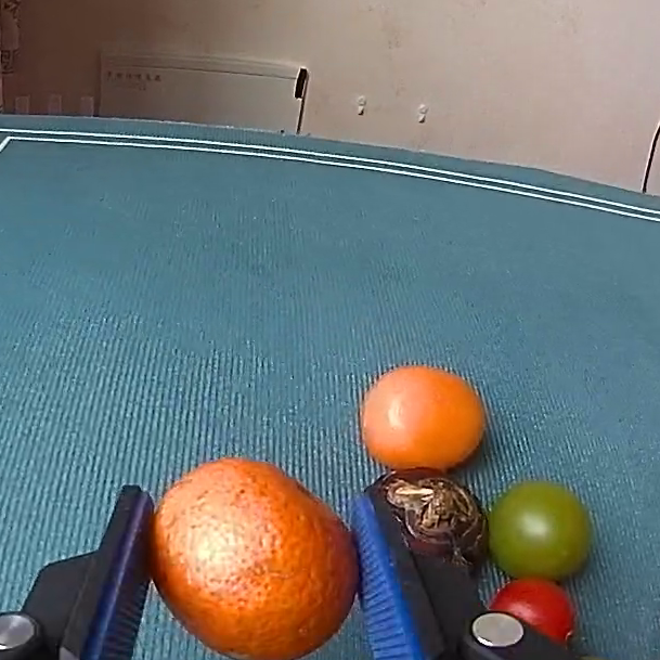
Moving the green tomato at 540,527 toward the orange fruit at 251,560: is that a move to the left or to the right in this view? left
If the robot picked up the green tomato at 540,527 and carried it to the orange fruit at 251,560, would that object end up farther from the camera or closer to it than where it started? closer
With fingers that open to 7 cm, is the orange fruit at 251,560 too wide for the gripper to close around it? No.
